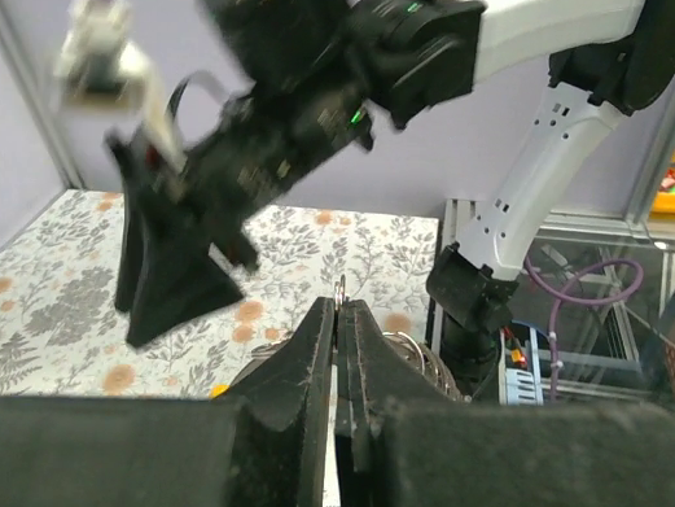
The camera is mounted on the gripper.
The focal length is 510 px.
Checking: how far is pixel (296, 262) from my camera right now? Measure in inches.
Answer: That's 30 inches.
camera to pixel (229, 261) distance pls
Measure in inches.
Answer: Roughly 12 inches from the viewpoint.
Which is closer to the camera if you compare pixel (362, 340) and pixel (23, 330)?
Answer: Looks like pixel (362, 340).
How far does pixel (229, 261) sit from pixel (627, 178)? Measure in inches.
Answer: I get 28 inches.
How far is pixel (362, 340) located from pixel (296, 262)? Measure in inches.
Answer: approx 26 inches
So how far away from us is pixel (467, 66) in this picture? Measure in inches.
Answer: It's 12 inches away.
